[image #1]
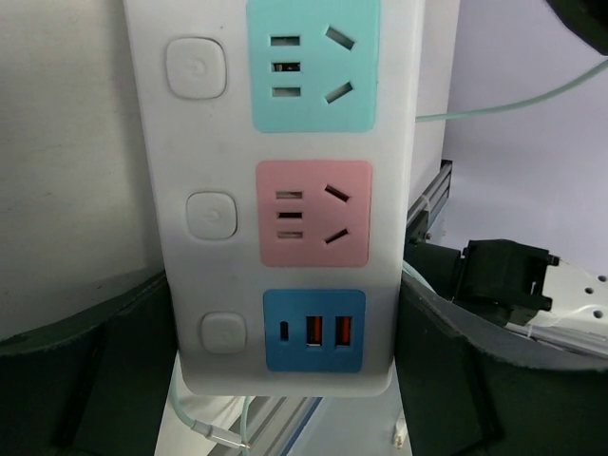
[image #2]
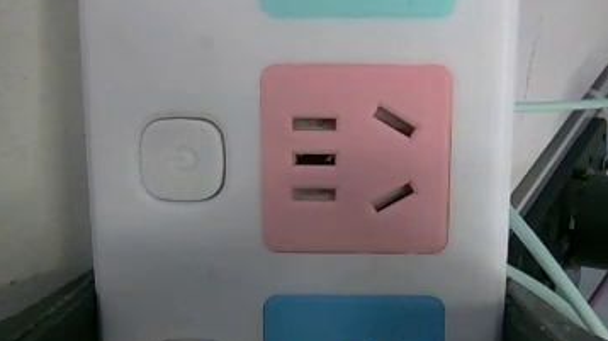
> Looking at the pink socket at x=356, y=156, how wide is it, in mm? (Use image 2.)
About 32 mm
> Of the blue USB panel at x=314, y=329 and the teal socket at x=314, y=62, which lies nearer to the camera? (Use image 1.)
The teal socket
